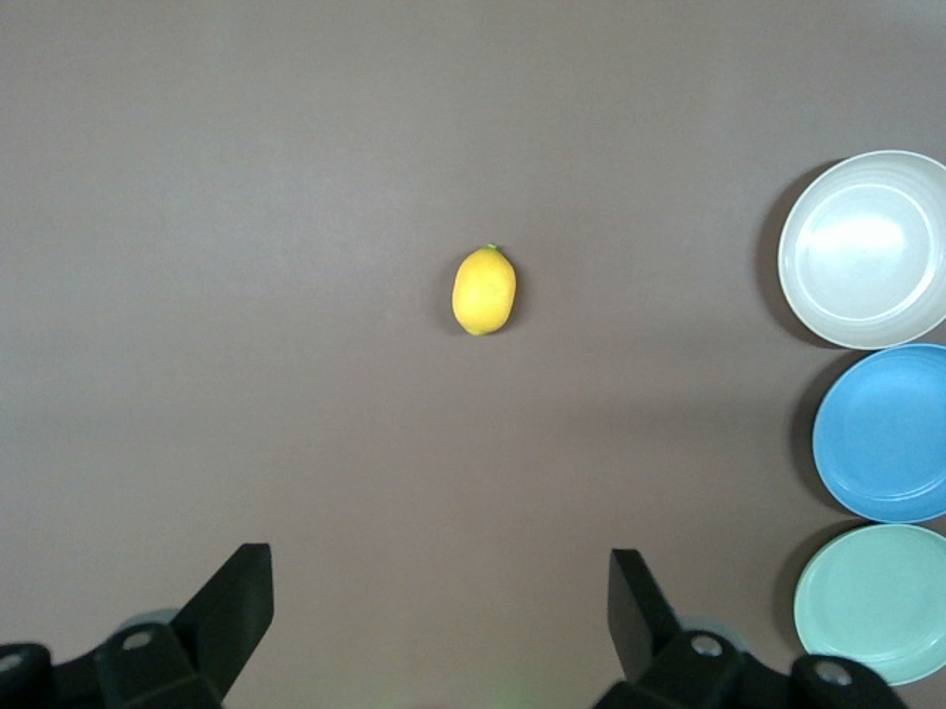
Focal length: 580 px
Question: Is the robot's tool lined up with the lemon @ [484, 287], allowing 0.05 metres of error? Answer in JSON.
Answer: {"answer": false}

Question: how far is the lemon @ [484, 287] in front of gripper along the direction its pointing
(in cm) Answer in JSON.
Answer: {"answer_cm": 40.9}

